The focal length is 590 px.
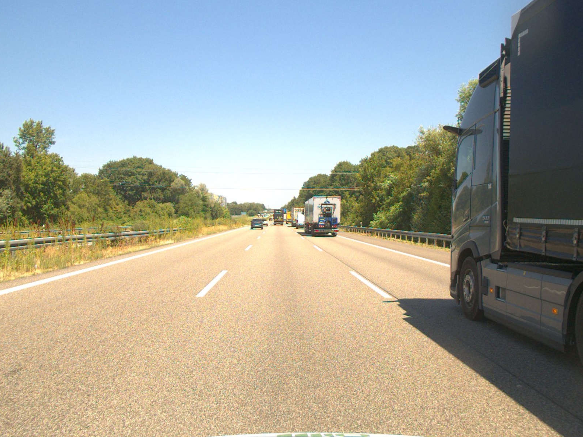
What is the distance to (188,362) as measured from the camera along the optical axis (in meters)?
6.41

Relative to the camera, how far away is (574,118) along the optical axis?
20.1ft

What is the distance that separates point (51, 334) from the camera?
779 cm

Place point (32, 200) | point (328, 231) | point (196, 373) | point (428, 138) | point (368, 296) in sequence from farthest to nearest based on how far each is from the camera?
point (32, 200) > point (328, 231) > point (428, 138) > point (368, 296) > point (196, 373)

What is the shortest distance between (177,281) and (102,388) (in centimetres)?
913

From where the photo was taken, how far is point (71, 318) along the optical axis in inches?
357

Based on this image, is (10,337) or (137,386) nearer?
(137,386)

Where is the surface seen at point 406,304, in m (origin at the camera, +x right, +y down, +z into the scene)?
(2.08, 1.50, 10.70)

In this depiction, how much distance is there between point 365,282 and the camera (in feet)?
47.7

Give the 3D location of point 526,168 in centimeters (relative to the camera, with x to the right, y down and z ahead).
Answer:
(298, -60, 744)

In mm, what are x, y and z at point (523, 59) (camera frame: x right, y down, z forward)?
(3050, -2001, 7733)

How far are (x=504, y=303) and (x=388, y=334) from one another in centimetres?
165

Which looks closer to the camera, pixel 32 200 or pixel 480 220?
pixel 480 220

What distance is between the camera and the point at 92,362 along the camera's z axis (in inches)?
249

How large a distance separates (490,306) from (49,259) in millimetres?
14674

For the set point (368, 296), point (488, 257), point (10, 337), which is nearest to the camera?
point (10, 337)

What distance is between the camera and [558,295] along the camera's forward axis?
642 centimetres

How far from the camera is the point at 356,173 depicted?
75.4 m

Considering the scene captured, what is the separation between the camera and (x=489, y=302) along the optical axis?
854cm

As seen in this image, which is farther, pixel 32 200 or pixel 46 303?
pixel 32 200

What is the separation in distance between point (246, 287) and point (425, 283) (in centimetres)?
451

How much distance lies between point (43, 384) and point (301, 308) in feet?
17.8

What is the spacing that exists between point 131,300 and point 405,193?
45068 mm
